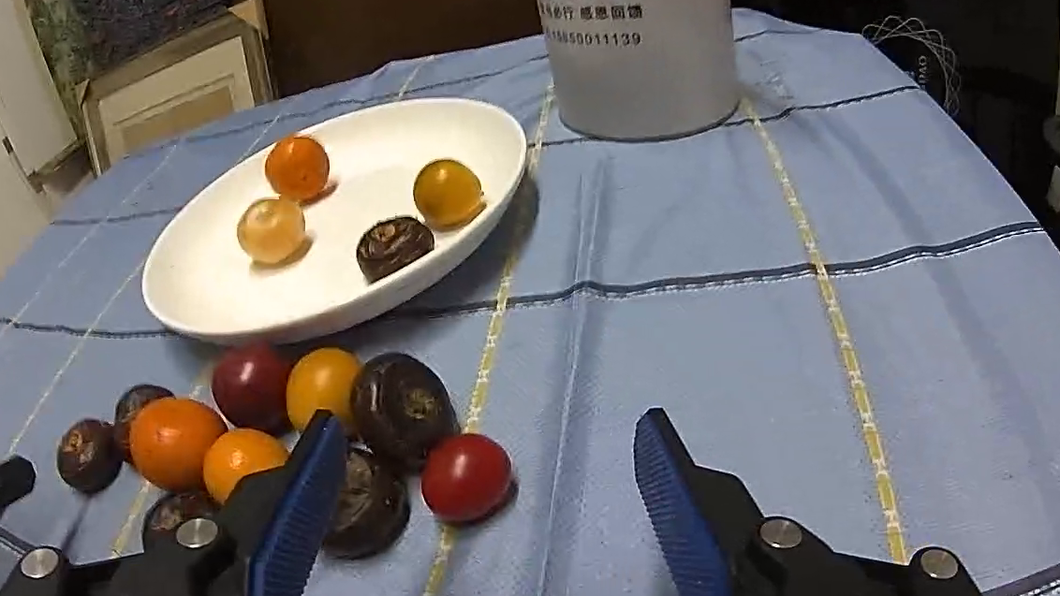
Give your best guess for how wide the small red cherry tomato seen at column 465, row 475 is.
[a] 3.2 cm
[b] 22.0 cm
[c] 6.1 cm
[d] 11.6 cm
a
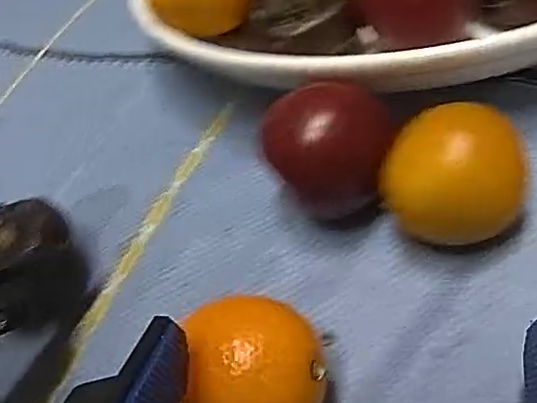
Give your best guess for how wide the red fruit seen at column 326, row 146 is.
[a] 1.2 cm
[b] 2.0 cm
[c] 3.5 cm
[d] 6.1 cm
c
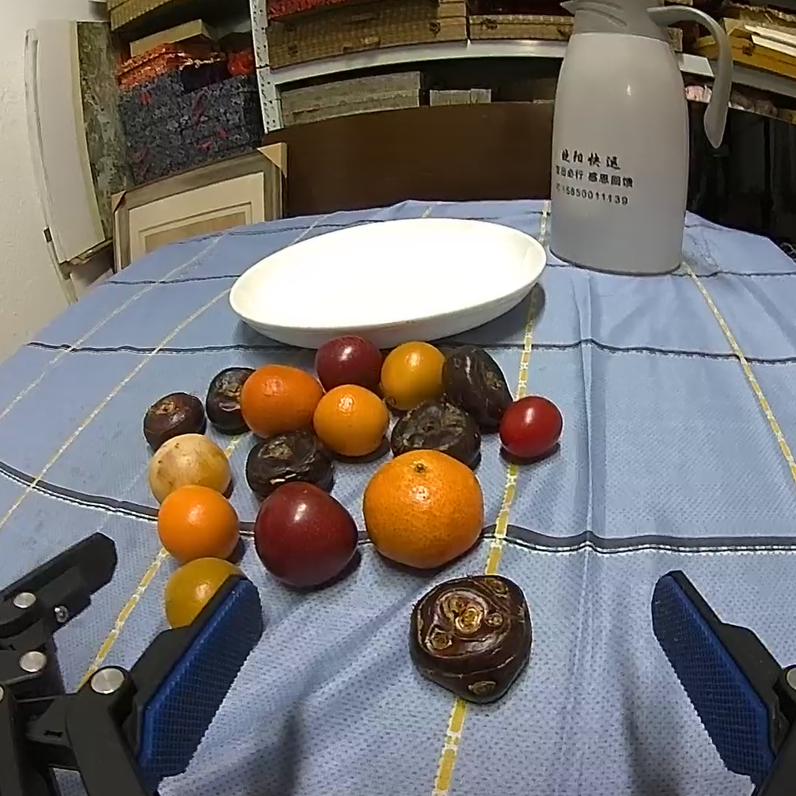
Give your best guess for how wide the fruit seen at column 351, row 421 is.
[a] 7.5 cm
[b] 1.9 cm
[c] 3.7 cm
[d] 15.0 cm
c
